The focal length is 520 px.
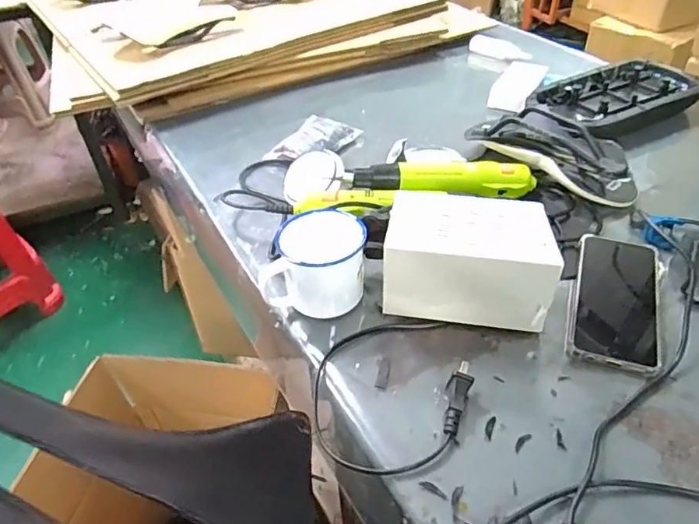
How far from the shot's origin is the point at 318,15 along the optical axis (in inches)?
42.93

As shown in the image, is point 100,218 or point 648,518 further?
point 100,218

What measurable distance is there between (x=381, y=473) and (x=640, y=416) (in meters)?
0.23

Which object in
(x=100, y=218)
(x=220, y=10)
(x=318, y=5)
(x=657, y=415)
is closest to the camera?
(x=657, y=415)

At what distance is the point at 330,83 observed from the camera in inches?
38.16

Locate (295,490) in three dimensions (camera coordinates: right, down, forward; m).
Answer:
(-0.027, 0.116, 0.266)

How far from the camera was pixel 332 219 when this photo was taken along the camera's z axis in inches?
20.45

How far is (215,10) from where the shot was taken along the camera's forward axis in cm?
100.8

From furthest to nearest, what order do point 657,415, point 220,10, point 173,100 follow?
1. point 220,10
2. point 173,100
3. point 657,415

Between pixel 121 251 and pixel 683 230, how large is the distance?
1763 mm

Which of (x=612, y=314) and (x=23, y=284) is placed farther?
(x=23, y=284)

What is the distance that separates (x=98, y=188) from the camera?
2.03 meters

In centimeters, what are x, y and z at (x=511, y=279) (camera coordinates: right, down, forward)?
(14.7, 1.6, 47.3)

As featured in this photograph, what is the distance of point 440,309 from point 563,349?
0.12m

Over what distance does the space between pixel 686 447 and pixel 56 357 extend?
1.66 m

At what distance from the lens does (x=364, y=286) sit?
0.56m

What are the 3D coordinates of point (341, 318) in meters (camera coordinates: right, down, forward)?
(-0.009, 0.061, 0.567)

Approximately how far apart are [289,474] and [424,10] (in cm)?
105.2

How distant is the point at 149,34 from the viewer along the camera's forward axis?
0.93 m

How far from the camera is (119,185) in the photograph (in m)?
2.05

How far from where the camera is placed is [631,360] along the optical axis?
469mm

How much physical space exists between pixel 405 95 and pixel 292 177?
1.183 feet
